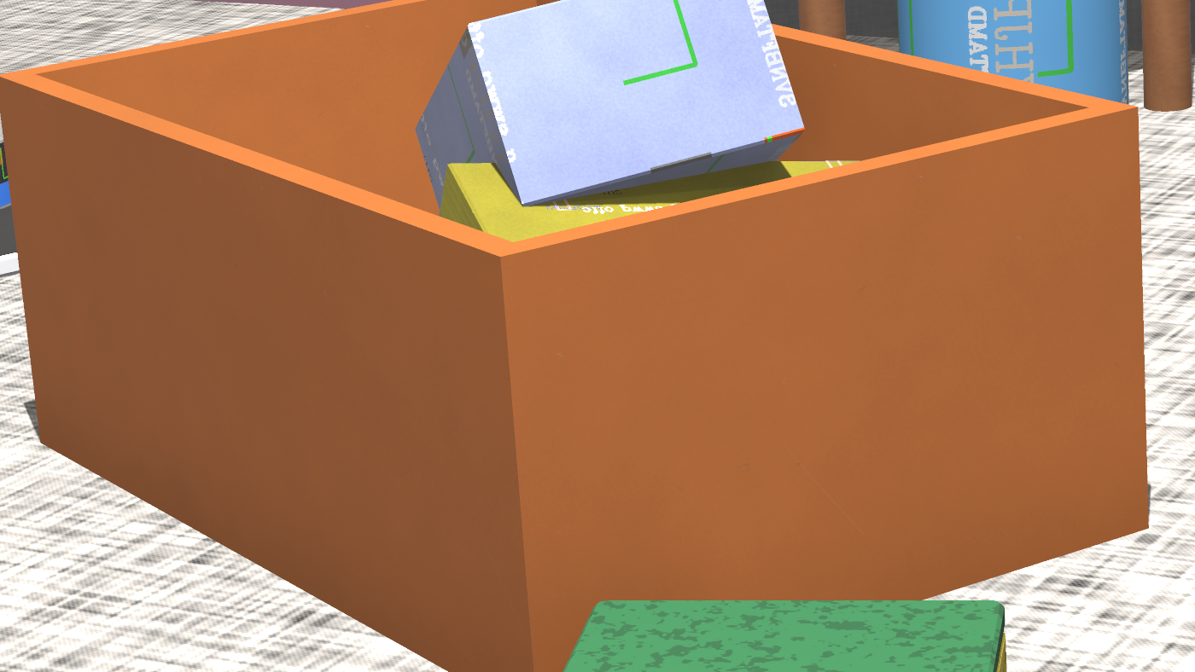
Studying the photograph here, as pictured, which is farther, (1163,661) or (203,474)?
(203,474)

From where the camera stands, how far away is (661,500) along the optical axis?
34.08 inches

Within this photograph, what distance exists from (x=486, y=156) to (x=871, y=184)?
0.129 meters

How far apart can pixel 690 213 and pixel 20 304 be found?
47.2 cm

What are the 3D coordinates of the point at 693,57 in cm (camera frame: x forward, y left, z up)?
(95.0, -2.6, 7.6)

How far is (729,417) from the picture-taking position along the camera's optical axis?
2.861ft

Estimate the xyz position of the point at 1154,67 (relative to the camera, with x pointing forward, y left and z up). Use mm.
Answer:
(1422, -229, 110)

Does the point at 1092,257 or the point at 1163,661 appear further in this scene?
the point at 1092,257

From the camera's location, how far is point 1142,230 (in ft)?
4.112

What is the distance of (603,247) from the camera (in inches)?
33.08

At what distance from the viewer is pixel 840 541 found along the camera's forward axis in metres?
0.900

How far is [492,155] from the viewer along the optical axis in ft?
3.127

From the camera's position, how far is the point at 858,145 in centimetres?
102.2

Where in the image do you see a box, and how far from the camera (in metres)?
(611,95), 0.944 metres

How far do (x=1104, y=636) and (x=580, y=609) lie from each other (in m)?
0.137

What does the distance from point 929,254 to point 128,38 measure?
89.4 cm

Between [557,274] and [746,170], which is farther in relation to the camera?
[746,170]

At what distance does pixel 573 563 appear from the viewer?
2.805ft
